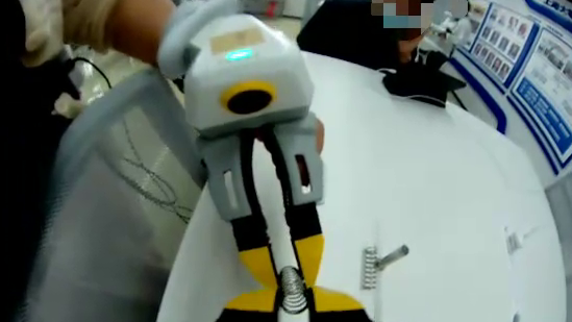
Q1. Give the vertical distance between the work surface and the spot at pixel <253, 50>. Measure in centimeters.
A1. Approx. 20.4 cm.

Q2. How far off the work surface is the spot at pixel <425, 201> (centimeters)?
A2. Approx. 0.0 cm.

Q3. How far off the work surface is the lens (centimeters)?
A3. Approx. 24.1 cm.

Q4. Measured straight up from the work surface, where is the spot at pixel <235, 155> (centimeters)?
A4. Approx. 13.1 cm.

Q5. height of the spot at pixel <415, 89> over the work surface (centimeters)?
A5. Approx. 3.4 cm.

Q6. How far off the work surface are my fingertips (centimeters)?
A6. Approx. 10.5 cm.

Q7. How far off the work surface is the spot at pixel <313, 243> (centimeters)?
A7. Approx. 10.4 cm.

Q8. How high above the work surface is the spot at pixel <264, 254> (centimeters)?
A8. Approx. 9.7 cm.

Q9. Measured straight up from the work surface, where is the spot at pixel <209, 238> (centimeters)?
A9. Approx. 0.0 cm.

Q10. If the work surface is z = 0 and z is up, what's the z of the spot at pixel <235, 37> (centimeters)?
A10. Approx. 20.7 cm.

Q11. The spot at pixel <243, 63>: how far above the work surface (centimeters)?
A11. Approx. 20.0 cm.

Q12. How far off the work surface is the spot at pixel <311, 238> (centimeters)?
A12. Approx. 10.6 cm.

